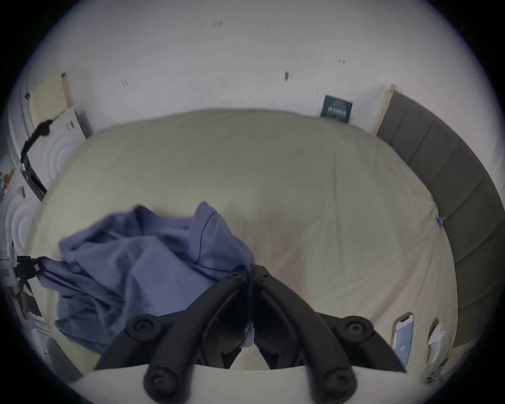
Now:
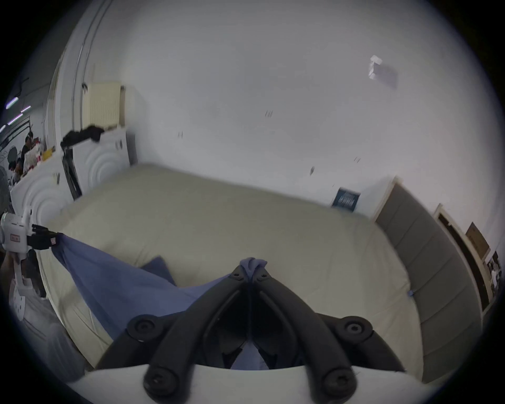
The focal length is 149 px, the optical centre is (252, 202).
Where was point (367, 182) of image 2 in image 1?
[359, 89]
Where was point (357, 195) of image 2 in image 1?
[350, 104]
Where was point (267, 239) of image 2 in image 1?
[231, 154]
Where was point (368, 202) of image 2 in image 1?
[364, 114]
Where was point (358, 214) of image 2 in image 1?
[354, 126]
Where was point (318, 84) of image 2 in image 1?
out of view
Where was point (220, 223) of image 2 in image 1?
[168, 151]
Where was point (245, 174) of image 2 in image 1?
[204, 98]
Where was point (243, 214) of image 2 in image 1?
[200, 135]
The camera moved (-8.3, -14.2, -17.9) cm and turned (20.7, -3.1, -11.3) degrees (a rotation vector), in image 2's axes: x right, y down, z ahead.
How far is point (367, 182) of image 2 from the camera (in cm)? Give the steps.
Match in image 1: (359, 89)
Lens distortion: too large to triangulate
Depth ≈ 82.5 cm
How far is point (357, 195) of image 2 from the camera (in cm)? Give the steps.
Match in image 1: (350, 104)
Lens distortion: too large to triangulate
Depth ≈ 88.4 cm
